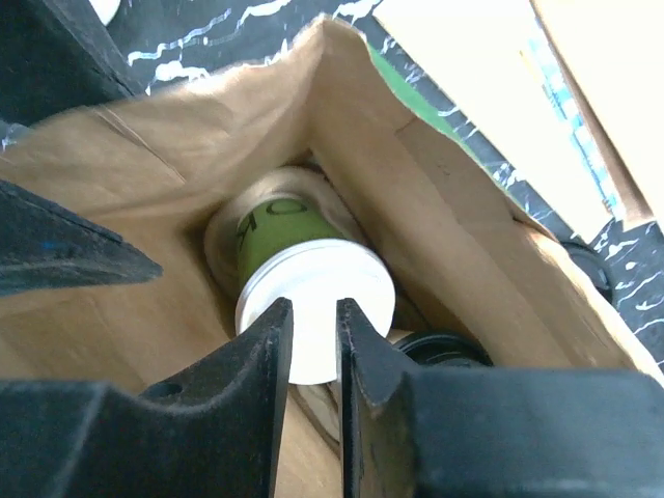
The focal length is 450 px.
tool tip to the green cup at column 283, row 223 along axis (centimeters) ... 9.7
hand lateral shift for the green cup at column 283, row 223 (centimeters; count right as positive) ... -2.0
